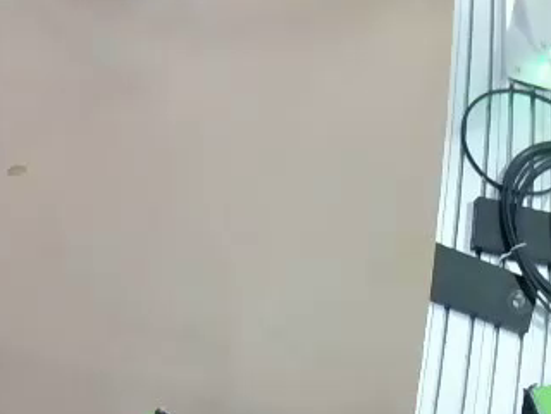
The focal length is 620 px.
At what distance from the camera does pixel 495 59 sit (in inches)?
29.98

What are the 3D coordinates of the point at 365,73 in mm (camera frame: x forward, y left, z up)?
(561, -82, 123)

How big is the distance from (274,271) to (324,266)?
0.133 ft

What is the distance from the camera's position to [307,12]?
0.578 meters

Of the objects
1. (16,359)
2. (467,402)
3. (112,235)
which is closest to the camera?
(16,359)

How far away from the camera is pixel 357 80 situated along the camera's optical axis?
558 mm

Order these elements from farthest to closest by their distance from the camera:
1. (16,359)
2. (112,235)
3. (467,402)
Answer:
(467,402) > (112,235) > (16,359)

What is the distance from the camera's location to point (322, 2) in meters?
0.584

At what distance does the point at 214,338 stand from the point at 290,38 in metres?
0.281

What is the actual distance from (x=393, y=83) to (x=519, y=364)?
331 millimetres

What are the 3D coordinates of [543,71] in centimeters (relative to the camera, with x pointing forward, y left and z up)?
(74.7, -34.5, 17.9)

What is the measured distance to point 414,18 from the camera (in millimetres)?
588

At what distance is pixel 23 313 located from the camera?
463mm

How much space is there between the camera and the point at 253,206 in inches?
20.01

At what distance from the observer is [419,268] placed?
19.79 inches

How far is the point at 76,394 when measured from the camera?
446mm

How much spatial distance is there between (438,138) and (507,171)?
19.1 cm

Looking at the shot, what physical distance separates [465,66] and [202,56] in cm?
36.8

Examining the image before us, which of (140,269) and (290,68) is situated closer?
(140,269)

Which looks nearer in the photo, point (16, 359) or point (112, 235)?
point (16, 359)

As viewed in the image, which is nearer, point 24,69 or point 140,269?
point 140,269

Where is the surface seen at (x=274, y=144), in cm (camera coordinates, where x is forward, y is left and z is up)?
(52.9, 0.1, 5.3)

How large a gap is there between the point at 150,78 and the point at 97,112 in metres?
0.056
